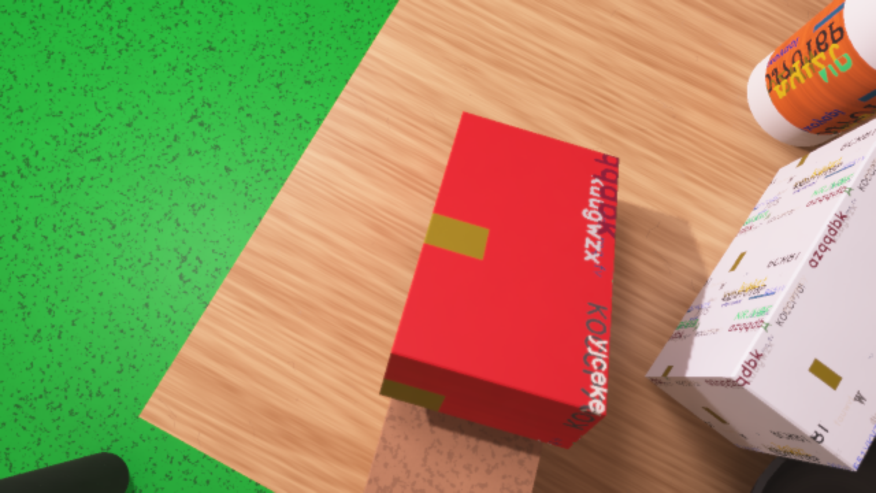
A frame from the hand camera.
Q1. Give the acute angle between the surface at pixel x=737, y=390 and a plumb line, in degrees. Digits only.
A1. 1

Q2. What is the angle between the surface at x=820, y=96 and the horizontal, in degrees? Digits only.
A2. 90

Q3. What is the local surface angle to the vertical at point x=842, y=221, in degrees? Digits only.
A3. 90

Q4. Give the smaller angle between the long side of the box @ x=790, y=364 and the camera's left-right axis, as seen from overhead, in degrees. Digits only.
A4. 53

